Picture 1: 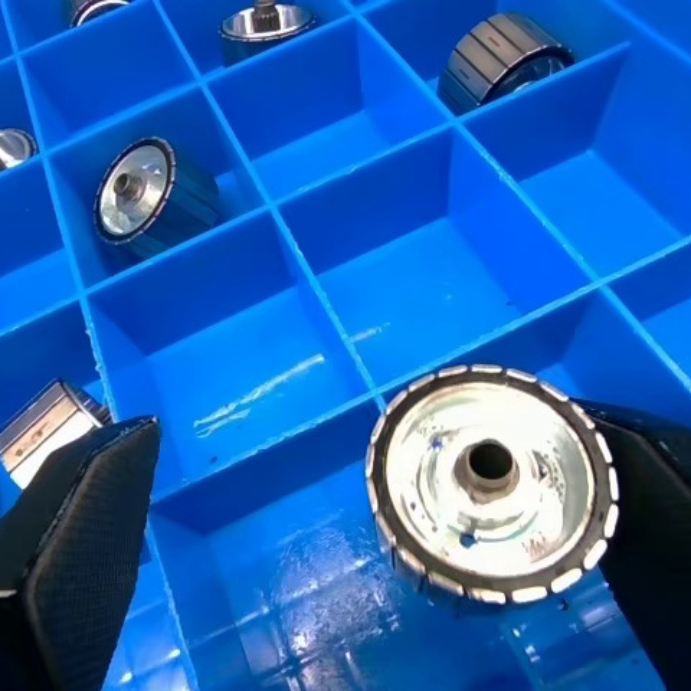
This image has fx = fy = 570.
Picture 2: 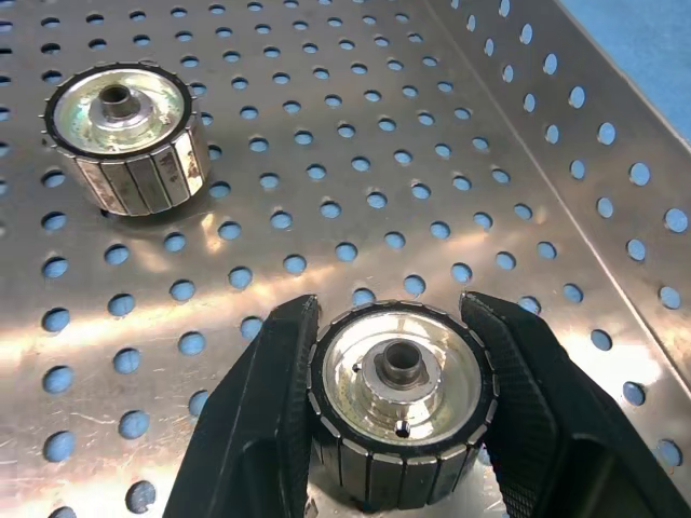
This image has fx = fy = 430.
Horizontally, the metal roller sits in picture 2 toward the left.
